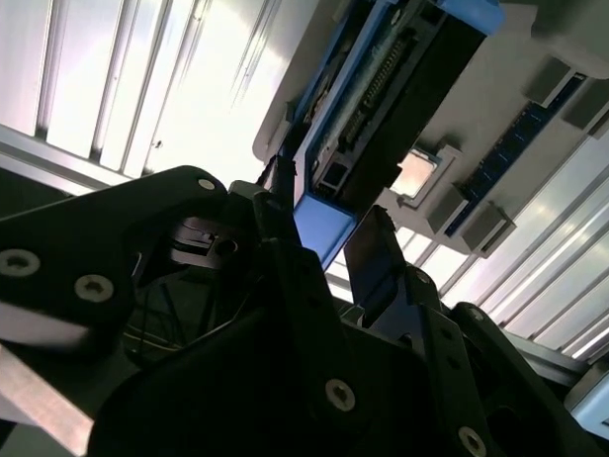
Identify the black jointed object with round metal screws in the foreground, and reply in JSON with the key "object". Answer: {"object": "robotic gripper"}
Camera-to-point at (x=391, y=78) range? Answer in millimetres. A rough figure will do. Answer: 118 millimeters
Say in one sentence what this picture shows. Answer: A black robotic gripper reaches toward a blue and black part with exposed electronics, held in a gray fixture on a ribbed metal surface.
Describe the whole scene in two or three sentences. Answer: A black two-fingered gripper fills the lower part of the view, with its fingertips on either side of the end of a blue and black component. Gray fixtures hold that component, a small shiny square piece and a dark blue strip. Beneath them is a silvery metal surface with long parallel grooves that reflects bright light.
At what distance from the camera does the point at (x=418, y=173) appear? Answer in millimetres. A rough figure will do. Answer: 280 millimeters
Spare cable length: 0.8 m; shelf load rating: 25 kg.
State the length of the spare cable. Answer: 0.8 m
